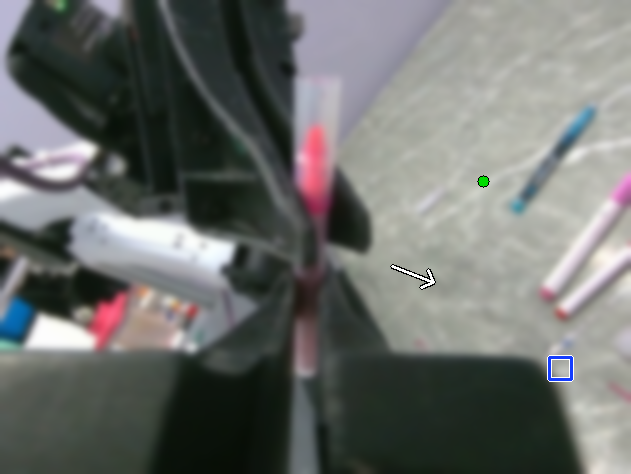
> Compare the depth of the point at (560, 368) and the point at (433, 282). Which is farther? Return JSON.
{"value": "point at (433, 282)"}
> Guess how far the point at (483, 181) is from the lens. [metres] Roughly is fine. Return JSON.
{"value_m": 0.42}
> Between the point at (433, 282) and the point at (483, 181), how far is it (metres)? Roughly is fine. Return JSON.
{"value_m": 0.12}
